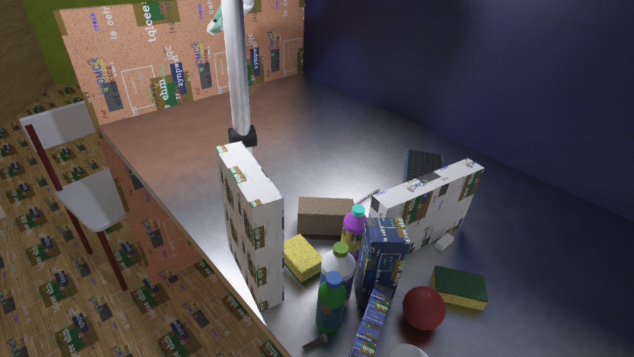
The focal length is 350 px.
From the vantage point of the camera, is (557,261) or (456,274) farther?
(557,261)

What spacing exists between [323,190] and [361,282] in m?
0.405

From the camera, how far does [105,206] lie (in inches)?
65.07

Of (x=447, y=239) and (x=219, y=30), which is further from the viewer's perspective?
(x=219, y=30)

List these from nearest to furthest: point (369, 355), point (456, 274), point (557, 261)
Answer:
1. point (369, 355)
2. point (456, 274)
3. point (557, 261)

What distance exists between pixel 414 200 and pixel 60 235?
223.2cm

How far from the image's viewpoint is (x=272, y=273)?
2.177 feet

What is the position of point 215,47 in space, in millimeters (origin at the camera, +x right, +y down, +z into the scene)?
(-424, -548, 1457)

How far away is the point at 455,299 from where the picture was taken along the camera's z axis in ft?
2.447

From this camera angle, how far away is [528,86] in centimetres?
108.7

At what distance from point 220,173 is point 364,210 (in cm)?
32.5

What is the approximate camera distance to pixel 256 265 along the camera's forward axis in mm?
628

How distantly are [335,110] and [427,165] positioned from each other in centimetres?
50.8

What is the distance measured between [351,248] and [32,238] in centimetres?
216.4

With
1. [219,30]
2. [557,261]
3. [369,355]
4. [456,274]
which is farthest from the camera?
[219,30]

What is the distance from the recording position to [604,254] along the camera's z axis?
90.2cm

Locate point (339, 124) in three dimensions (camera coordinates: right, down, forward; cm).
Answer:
(9.3, -21.8, 140.3)

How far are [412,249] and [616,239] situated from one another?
589 millimetres

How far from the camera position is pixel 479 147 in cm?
128.0

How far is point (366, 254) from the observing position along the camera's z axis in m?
0.659

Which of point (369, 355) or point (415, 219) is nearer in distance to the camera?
point (369, 355)

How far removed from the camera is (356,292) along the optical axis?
0.752 metres

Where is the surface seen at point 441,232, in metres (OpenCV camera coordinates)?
(0.322, 0.140, 0.904)
